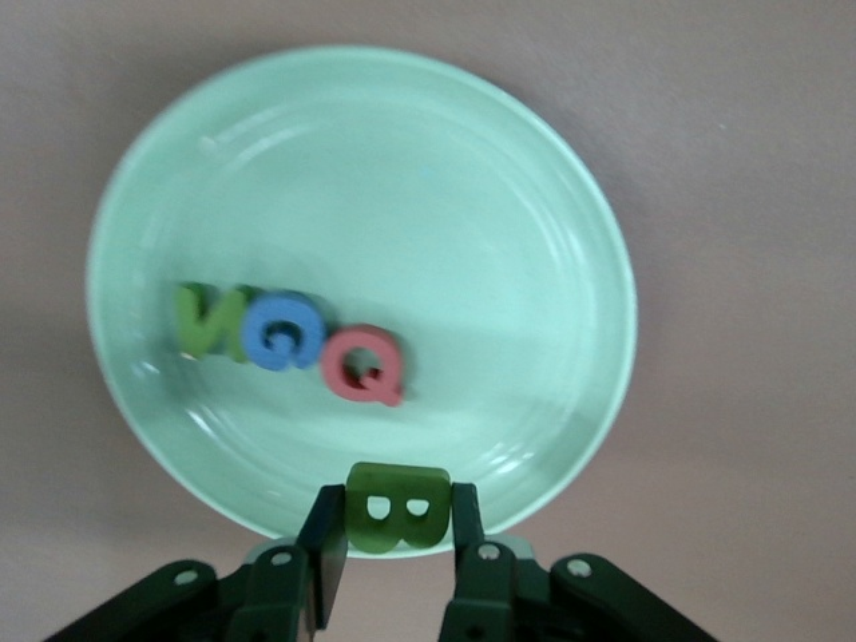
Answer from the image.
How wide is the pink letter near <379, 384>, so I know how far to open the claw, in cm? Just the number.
3.2
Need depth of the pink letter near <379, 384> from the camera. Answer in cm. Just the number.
21.2
